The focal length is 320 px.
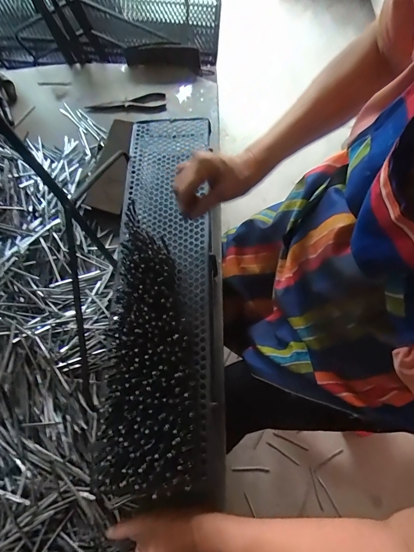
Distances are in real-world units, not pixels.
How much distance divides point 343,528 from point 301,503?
2.107ft

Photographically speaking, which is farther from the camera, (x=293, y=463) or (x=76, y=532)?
(x=293, y=463)

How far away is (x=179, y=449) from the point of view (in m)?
0.347

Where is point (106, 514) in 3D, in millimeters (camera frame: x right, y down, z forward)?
(-131, 309, 412)

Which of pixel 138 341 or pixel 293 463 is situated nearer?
pixel 138 341

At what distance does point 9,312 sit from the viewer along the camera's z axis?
502mm

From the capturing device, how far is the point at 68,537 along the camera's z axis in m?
0.408

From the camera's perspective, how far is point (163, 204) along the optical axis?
0.543 meters

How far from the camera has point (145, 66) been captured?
82.8cm

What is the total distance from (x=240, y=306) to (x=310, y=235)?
21.4 centimetres

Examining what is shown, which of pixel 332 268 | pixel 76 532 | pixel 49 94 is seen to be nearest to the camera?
pixel 332 268

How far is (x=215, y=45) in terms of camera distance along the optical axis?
0.896m

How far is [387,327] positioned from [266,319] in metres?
0.266

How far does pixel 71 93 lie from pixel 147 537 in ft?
2.963

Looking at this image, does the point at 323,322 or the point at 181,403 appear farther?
the point at 323,322

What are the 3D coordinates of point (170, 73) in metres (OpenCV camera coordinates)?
(-0.099, -0.554, 0.870)

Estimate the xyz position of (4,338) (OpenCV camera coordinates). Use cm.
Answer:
(-31.0, 9.5, 48.7)

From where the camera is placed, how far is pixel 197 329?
438 mm

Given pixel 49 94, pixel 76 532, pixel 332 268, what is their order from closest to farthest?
pixel 332 268 < pixel 76 532 < pixel 49 94

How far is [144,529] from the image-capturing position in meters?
0.352

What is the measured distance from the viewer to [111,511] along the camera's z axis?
0.415 meters

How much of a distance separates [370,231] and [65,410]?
1.538ft

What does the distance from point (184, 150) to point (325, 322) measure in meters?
0.397
